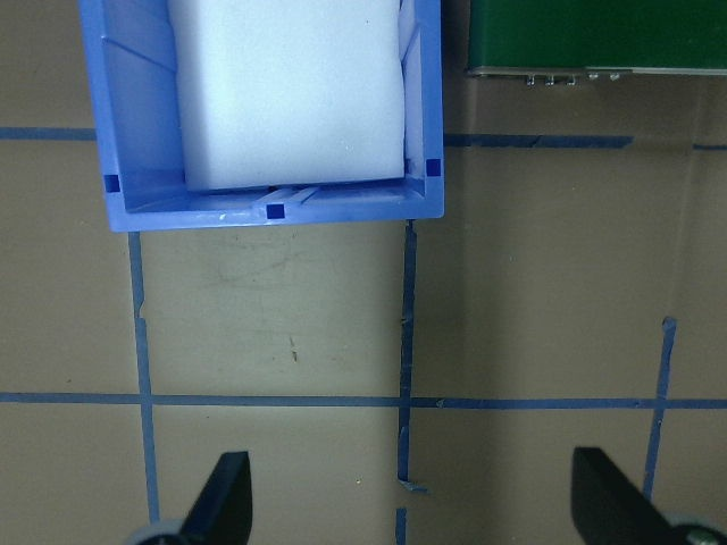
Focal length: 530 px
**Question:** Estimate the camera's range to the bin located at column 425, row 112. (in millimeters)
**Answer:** 308

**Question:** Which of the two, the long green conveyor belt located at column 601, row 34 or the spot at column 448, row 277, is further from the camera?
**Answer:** spot at column 448, row 277

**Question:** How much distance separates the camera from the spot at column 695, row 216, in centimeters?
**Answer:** 45.4

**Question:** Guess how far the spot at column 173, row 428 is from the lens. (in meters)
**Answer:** 0.498

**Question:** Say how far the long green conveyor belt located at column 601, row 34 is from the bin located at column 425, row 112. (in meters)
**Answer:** 0.150

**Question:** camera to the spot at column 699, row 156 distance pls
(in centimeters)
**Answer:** 44.3

